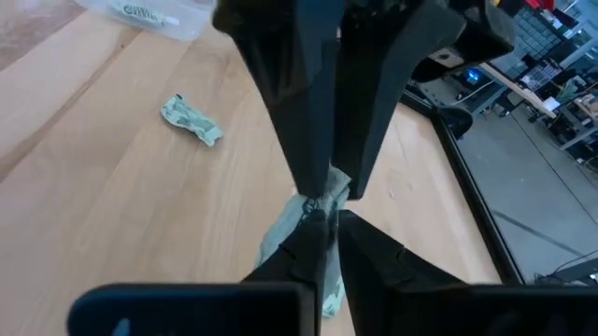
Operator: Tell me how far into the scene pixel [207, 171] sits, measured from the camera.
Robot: 9.8 in
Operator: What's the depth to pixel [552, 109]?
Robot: 94.7 in
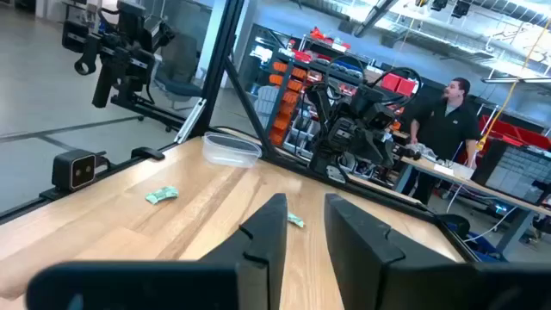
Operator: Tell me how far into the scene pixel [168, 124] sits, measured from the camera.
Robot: 31.6 in
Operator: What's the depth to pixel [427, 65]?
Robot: 180.4 in
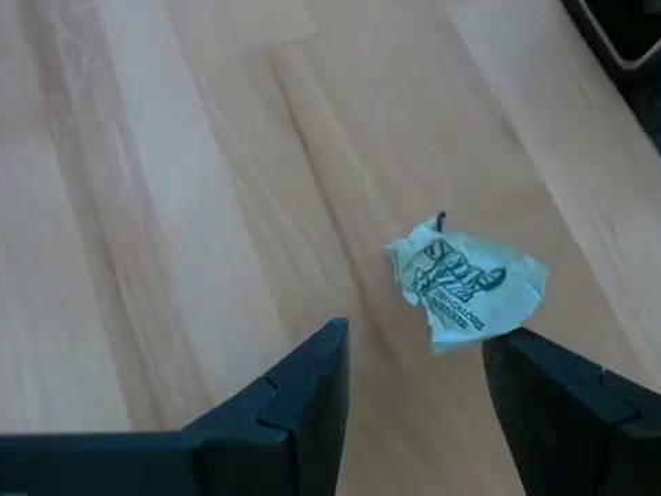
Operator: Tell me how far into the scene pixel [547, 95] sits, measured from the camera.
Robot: 5.7 in
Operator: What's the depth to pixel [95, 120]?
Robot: 5.7 in
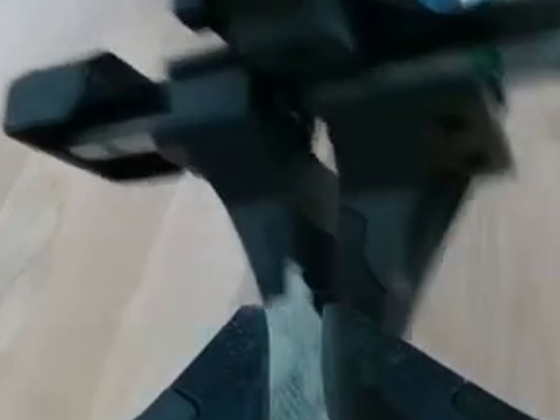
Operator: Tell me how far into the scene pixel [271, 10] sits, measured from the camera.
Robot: 5.3 in
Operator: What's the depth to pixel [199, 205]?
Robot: 11.9 in
